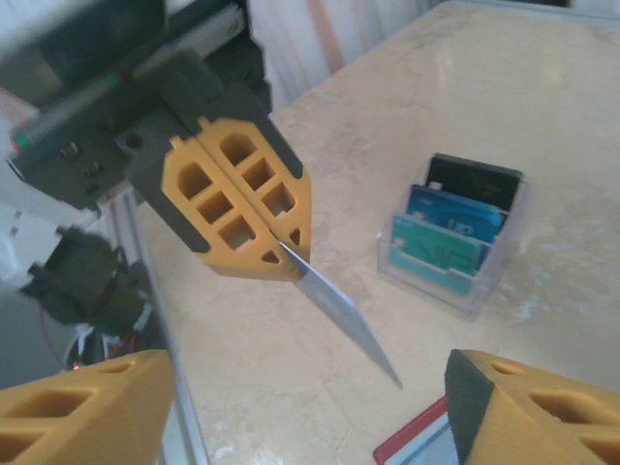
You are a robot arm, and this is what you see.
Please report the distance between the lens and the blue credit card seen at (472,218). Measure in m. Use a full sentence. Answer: The depth of the blue credit card seen at (472,218) is 0.344 m.
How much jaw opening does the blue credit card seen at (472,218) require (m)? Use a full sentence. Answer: The physical width of the blue credit card seen at (472,218) comes out to 0.031 m.
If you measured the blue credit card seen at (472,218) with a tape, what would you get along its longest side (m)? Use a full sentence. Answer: The longest side of the blue credit card seen at (472,218) is approximately 0.089 m.
